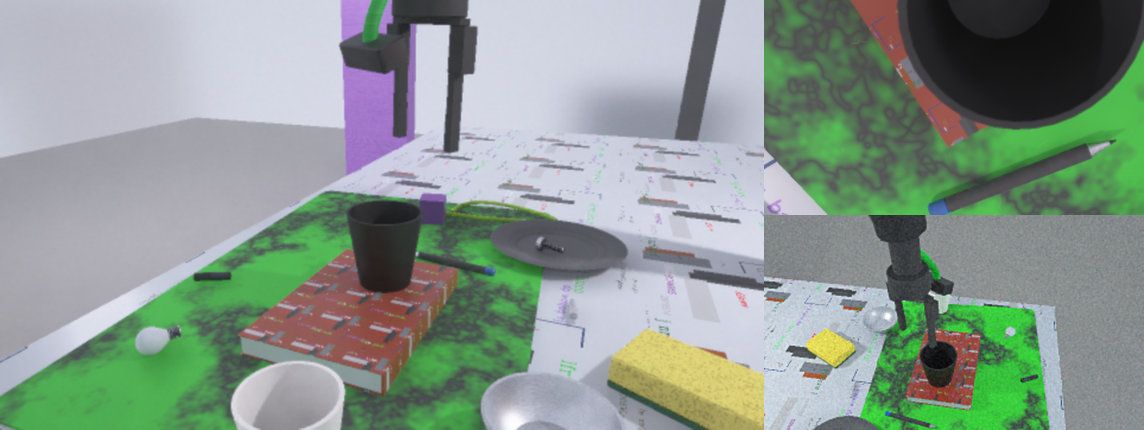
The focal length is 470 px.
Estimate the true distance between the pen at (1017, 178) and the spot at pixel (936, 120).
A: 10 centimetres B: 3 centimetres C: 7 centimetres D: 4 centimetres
C
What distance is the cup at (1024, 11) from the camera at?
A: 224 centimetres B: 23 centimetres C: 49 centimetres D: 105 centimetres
B
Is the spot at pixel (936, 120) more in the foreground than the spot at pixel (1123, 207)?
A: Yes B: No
A
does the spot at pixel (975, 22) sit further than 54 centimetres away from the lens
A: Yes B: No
B
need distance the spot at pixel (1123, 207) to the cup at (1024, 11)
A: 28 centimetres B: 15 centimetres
B
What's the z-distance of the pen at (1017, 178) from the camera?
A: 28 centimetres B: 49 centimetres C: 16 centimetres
A
